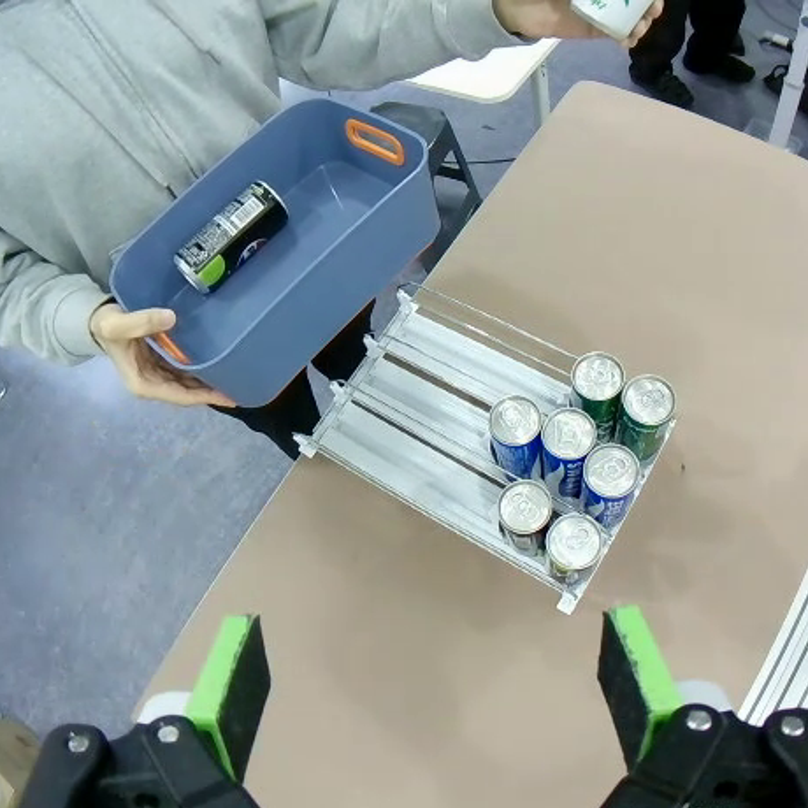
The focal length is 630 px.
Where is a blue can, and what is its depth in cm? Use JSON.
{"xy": [515, 417], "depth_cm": 59.3}
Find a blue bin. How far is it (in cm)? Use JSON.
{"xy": [348, 171], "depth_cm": 62.7}
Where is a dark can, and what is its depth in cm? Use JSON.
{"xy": [253, 218], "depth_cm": 56.1}
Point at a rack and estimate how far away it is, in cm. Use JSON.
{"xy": [406, 420], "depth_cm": 75.8}
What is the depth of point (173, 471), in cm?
182.6
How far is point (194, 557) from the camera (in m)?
1.710
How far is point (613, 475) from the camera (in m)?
0.553
